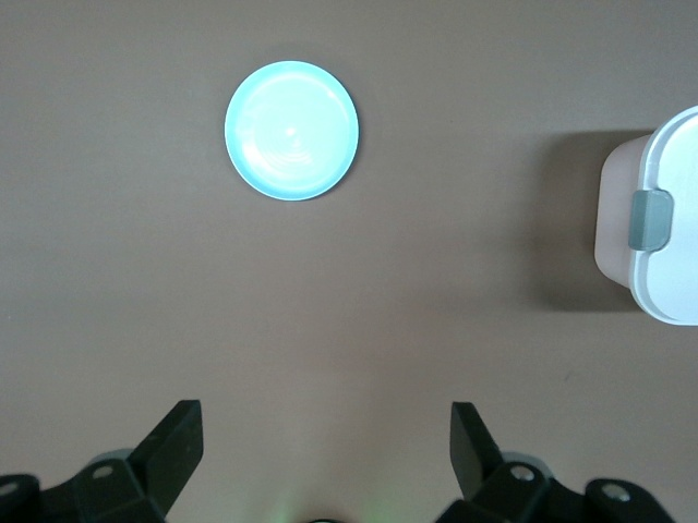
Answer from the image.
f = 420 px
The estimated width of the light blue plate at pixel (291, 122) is 18 centimeters.
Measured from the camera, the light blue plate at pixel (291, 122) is 59 centimeters away.
